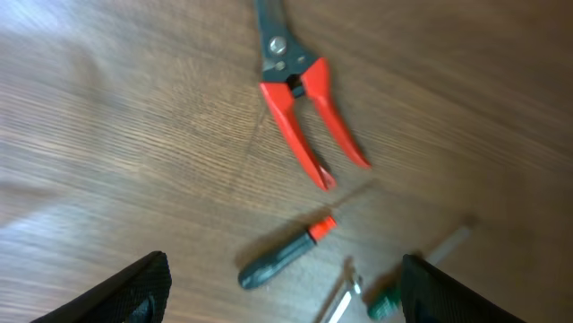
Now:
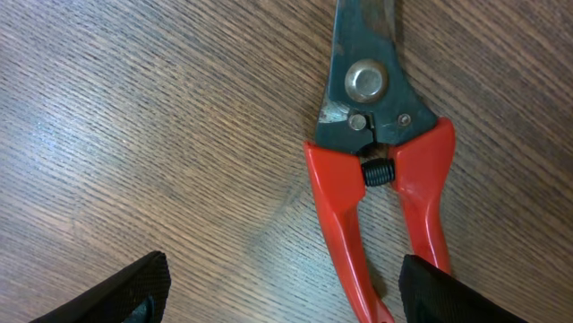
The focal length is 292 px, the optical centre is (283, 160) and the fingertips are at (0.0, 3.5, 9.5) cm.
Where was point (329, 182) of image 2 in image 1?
[275, 97]
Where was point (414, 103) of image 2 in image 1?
[303, 51]
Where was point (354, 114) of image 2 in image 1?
[277, 62]
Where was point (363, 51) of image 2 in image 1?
[273, 32]
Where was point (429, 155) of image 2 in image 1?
[317, 74]
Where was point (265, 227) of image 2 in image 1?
[250, 141]
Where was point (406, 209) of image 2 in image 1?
[317, 107]
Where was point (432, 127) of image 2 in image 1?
[316, 60]
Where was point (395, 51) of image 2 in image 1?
[287, 30]
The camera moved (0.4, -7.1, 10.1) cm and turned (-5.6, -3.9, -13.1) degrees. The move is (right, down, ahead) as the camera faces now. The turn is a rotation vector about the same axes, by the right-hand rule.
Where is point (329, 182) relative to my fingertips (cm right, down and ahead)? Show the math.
Same point in image 1: (275, 97)
Lens distortion: small
With the camera's turn undone = (275, 97) rotated by (5.6, 3.9, 13.1) degrees = (313, 69)
Parallax in y = 69 − 182 = -113 px
Pixels from centre = 69 − 160 = -91 px
Depth = (focal length × move down − pixels from centre × move ahead) ÷ parallax = (292 × (-7.1) − (-91) × 10.1) ÷ (-113) = (-2073.2 − (-919.1)) ÷ (-113) = -1154.1 ÷ (-113) = 10.2 cm
Right of the camera = (x − centre x) × depth ÷ focal length = (329 − 283) × 10.2 ÷ 292 = 1.6 cm
Down from the camera = (y − centre y) × depth ÷ focal length = (182 − 160) × 10.2 ÷ 292 = 0.8 cm
Offset = (right, down, depth) − fingertips = (1.6, 0.8, 10.2) − (0.0, 3.5, 9.5) = (1.6, -2.7, 0.7) cm
Between the fingers? no
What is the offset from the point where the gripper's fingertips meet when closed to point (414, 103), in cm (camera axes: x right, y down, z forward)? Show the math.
Same point in image 1: (303, 51)
Lens distortion: small
With the camera's turn undone = (303, 51) rotated by (5.6, 3.9, 13.1) degrees = (353, 26)
Parallax in y = 26 − 103 = -77 px
Pixels from centre = 26 − 160 = -134 px
Depth = (focal length × move down − pixels from centre × move ahead) ÷ parallax = (292 × (-7.1) − (-134) × 10.1) ÷ (-77) = (-2073.2 − (-1353.4)) ÷ (-77) = -719.8 ÷ (-77) = 9.3 cm
Right of the camera = (x − centre x) × depth ÷ focal length = (414 − 283) × 9.3 ÷ 292 = 4.2 cm
Down from the camera = (y − centre y) × depth ÷ focal length = (103 − 160) × 9.3 ÷ 292 = -1.8 cm
Offset = (right, down, depth) − fingertips = (4.2, -1.8, 9.3) − (0.0, 3.5, 9.5) = (4.2, -5.3, -0.2) cm
Between the fingers? no
